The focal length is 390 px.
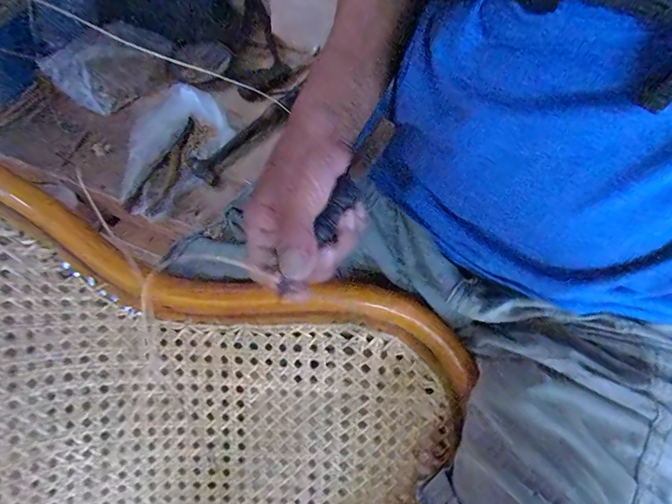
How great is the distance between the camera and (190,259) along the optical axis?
0.362 m

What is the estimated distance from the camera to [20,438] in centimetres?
30.1

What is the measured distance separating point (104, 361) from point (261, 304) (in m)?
0.145

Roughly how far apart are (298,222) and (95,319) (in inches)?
8.32

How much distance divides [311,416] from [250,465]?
0.071 meters

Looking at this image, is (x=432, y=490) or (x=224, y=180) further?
(x=224, y=180)

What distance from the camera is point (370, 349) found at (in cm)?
32.6

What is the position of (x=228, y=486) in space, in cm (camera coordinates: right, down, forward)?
(-9.5, 20.7, 34.6)

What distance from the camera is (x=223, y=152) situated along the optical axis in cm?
52.9

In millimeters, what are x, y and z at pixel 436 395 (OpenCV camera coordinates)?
(84, 119, 325)

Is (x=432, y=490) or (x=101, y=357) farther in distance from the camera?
(x=101, y=357)

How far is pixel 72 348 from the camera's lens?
1.080ft

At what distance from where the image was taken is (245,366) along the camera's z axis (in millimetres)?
338

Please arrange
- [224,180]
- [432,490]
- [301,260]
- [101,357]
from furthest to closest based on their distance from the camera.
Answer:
1. [224,180]
2. [101,357]
3. [432,490]
4. [301,260]

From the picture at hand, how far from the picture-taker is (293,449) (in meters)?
0.341

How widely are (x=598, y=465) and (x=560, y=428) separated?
0.026 m

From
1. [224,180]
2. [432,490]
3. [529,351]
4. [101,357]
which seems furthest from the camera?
[224,180]

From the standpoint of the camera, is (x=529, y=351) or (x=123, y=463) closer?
(x=529, y=351)

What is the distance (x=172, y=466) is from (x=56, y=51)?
20.98 inches

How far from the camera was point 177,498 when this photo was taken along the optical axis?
34.6 cm

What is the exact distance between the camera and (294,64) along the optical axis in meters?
0.647

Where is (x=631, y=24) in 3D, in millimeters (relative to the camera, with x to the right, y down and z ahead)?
(135, -104, 178)

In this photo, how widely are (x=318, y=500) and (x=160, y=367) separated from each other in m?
0.182
